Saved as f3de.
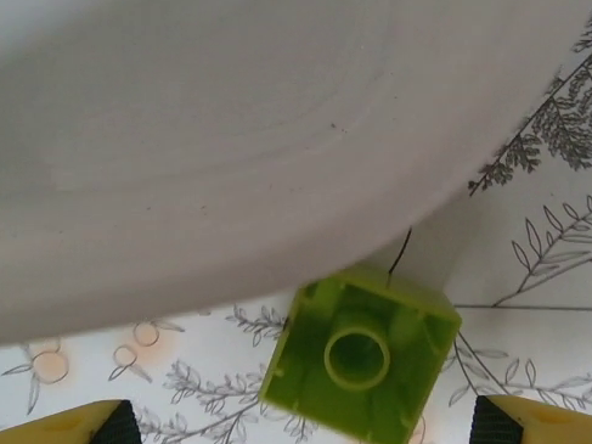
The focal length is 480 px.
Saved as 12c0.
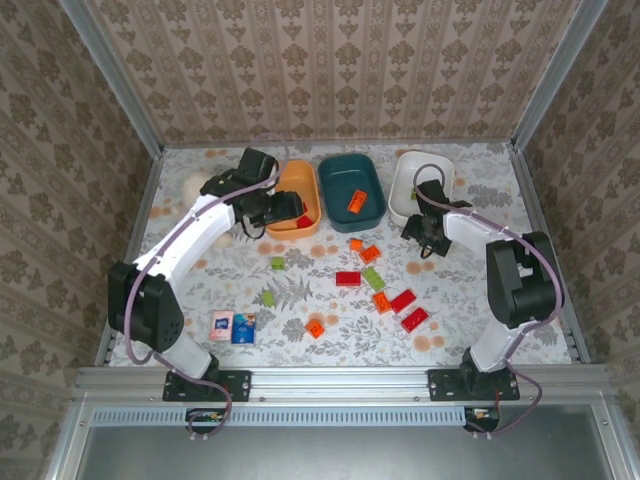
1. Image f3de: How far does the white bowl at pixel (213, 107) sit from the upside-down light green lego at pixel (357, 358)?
That's roughly 6.6 cm.
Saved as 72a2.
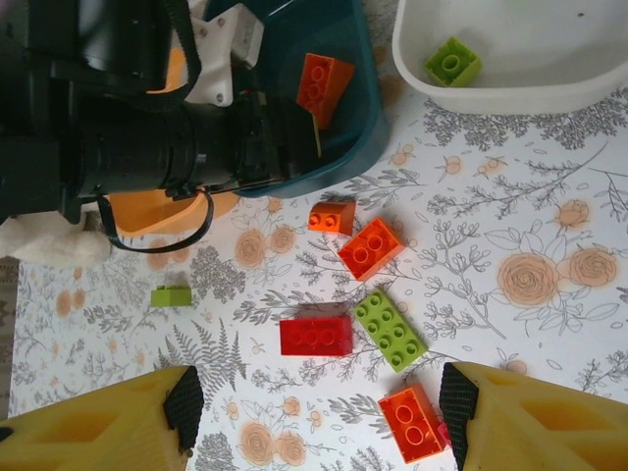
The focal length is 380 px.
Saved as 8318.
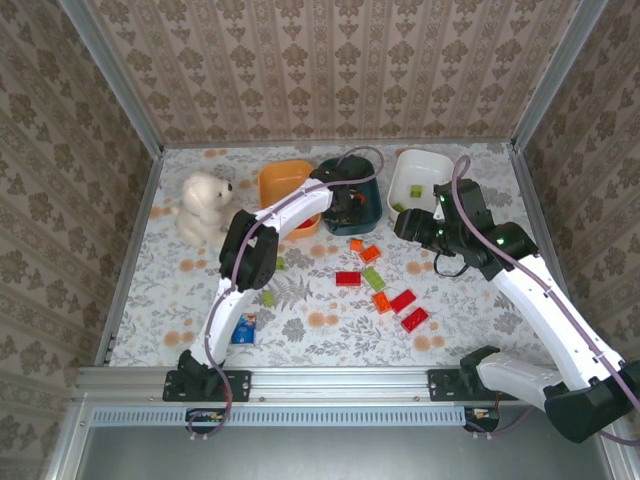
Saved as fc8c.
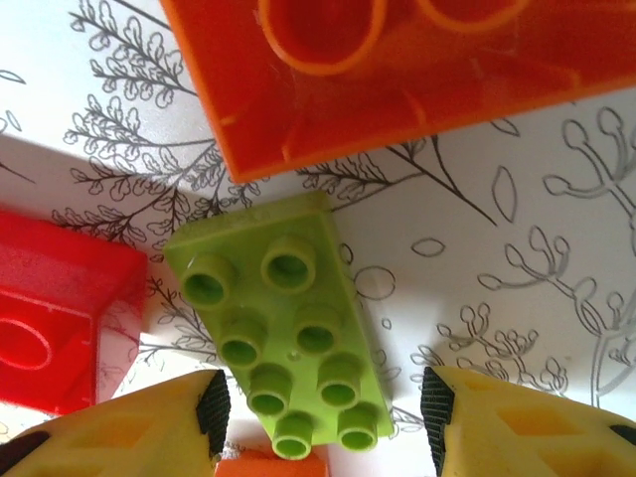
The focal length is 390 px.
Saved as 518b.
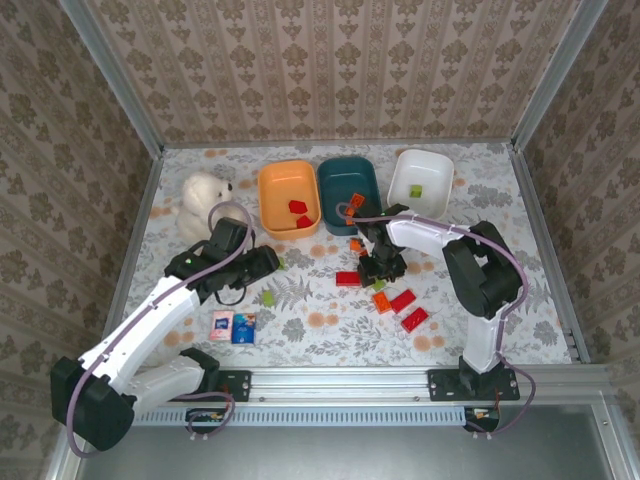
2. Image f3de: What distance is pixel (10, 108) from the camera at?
Depth: 12.0 cm.
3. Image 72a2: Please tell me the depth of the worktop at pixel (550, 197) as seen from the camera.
The camera is 27.9 cm from the worktop at pixel (550, 197).
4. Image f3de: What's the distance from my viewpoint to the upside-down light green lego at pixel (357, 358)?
I'd estimate 10.0 cm.
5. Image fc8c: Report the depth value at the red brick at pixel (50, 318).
Roughly 6.8 cm from the viewpoint.
